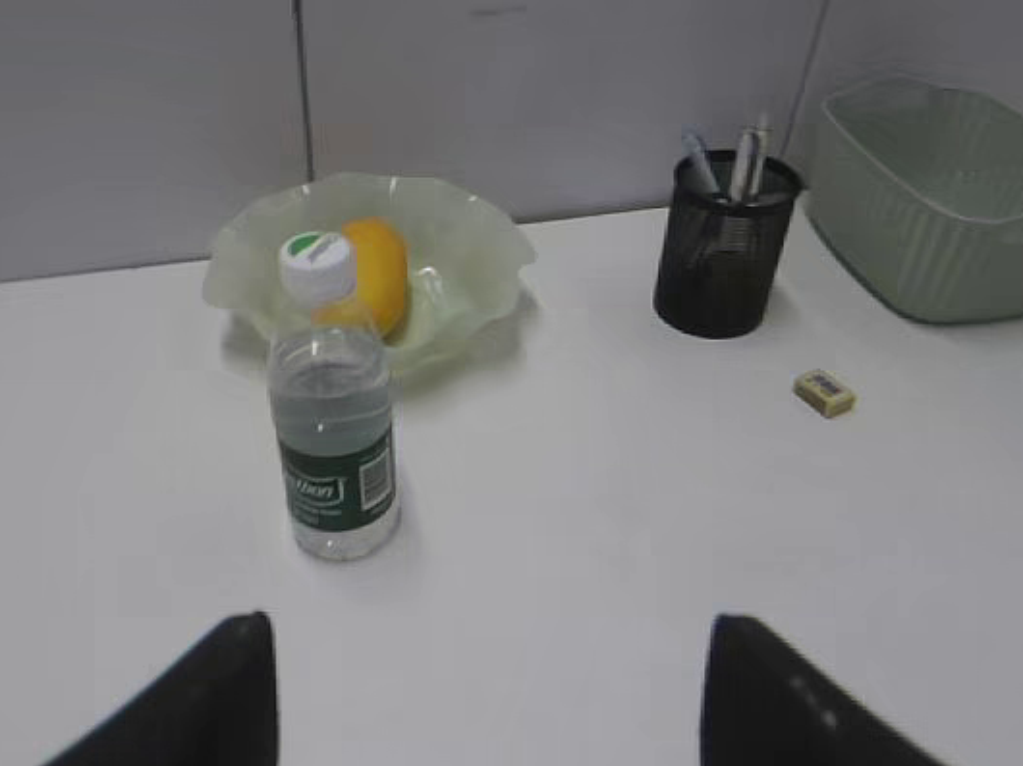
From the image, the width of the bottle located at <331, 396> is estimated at 0.05 metres.
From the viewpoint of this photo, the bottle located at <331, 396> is 0.43 metres away.
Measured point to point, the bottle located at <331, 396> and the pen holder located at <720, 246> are 0.30 metres apart.
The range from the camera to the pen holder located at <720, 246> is 0.61 metres.
